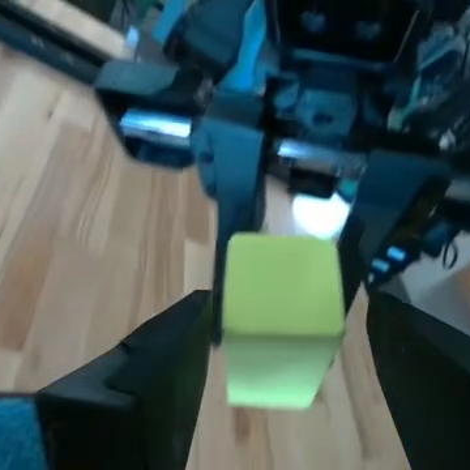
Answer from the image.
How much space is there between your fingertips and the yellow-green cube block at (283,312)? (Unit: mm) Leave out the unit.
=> 6
